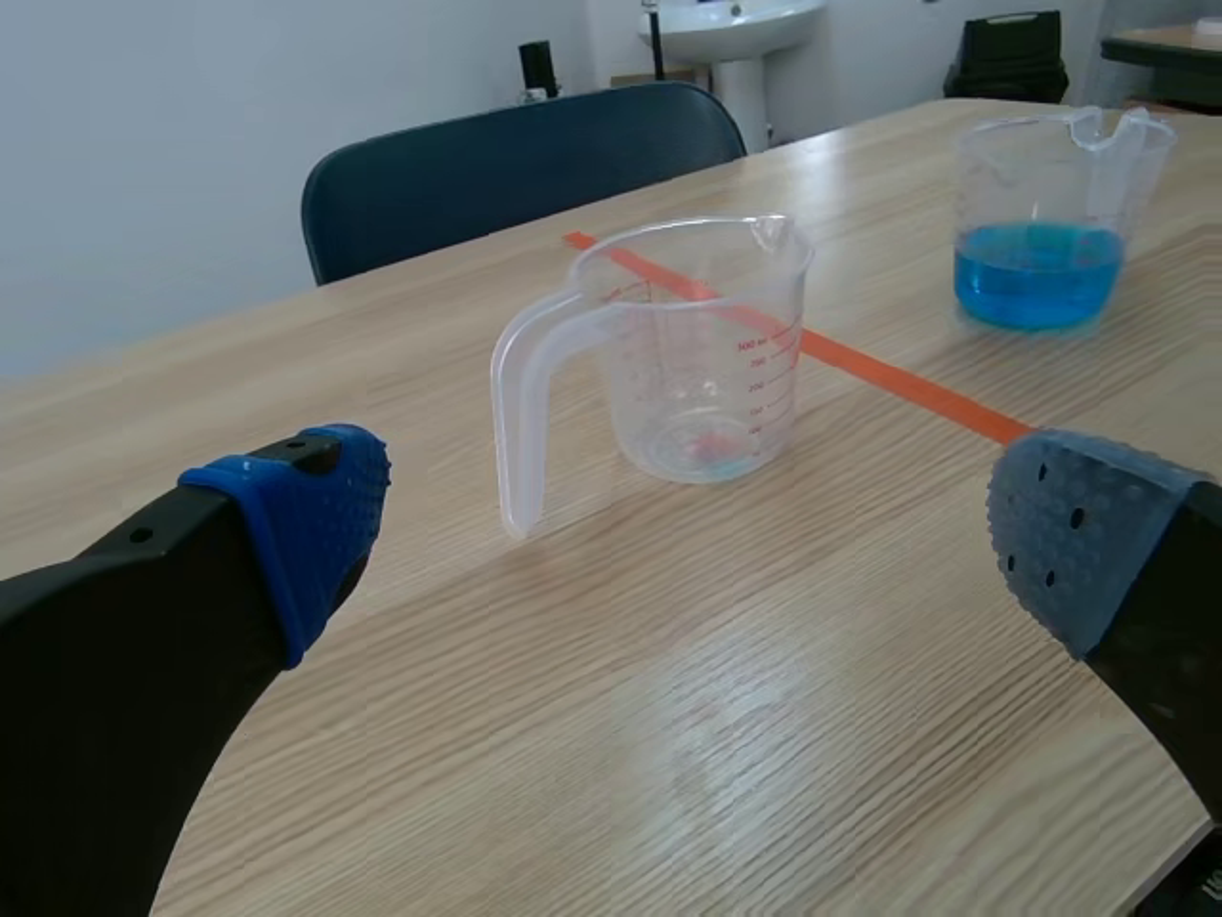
Give me the depth of the blue solution.
[1] 17.6 centimetres [2] 73.6 centimetres [3] 36.0 centimetres
3
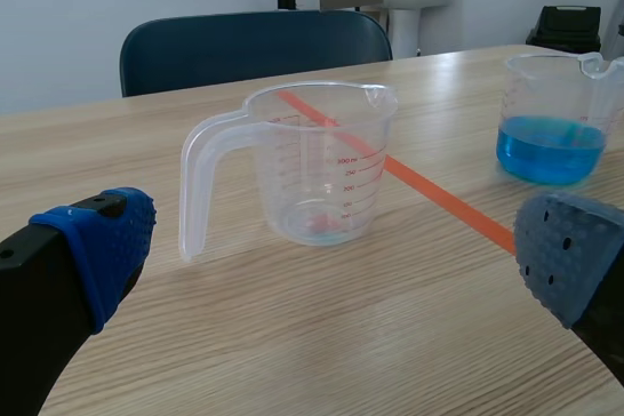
Give me the depth of the blue solution at x=543, y=150.
[1] 69.1 centimetres [2] 34.0 centimetres [3] 140.5 centimetres
2
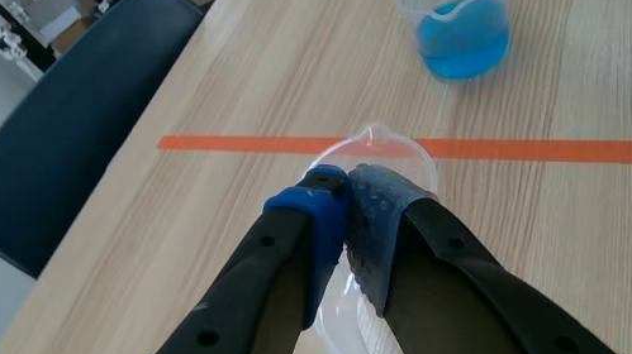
Give me the depth of the blue solution.
[1] 24.9 centimetres [2] 40.3 centimetres
2
